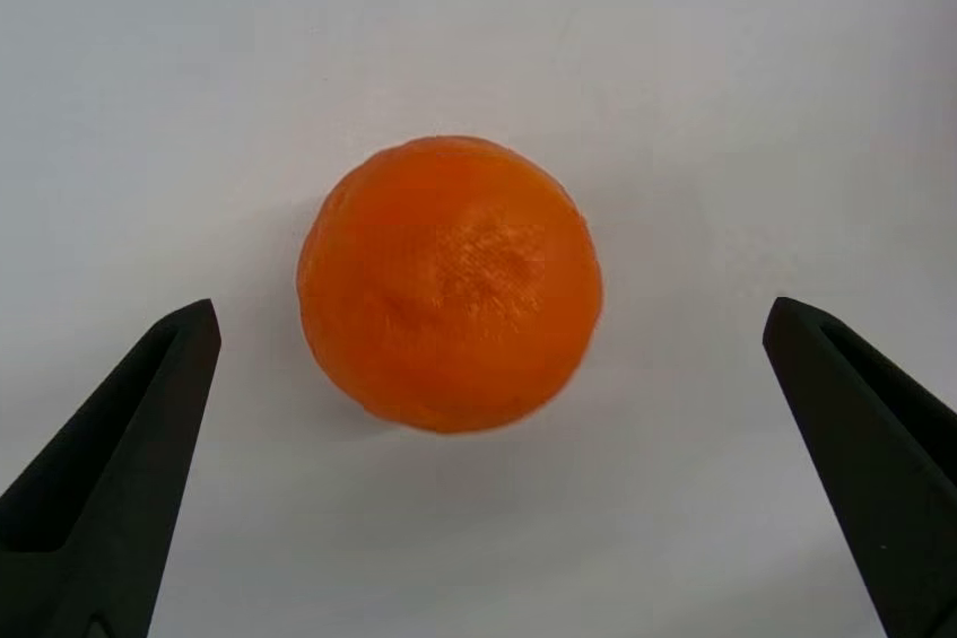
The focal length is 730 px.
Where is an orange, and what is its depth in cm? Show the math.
Position in the image: (449, 276)
Opposite edges: (389, 420), (511, 150)
Size in the image = sqrt((511 - 389)^2 + (420 - 150)^2) = 296 px
Physical size ≈ 6.5 cm
Distance = focal length * physical size / size in the image = 730 * 6.5 / 296 = 16.0 cm
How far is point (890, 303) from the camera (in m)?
0.233
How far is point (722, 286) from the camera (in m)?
0.228
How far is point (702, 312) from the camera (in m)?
0.228
